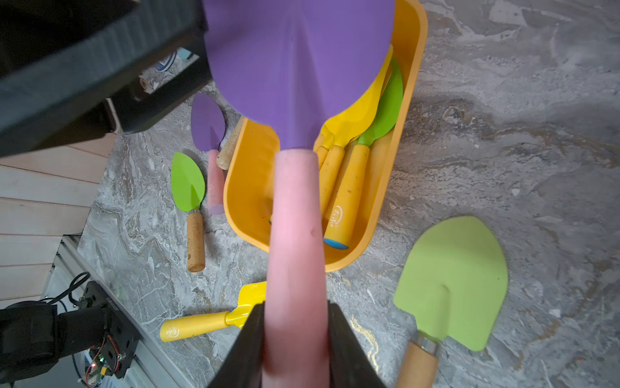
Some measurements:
viewer distance to the point at <261, 89>: 87 millimetres
viewer distance to the point at <471, 199>: 197 millimetres
viewer distance to the point at <419, 216>: 213 millimetres
viewer distance to the point at <289, 111>: 84 millimetres
viewer distance to the point at <187, 203>: 360 millimetres
viewer distance to the point at <239, 143>: 247 millimetres
direct distance the point at <419, 216>–the point at <239, 143>: 203 millimetres
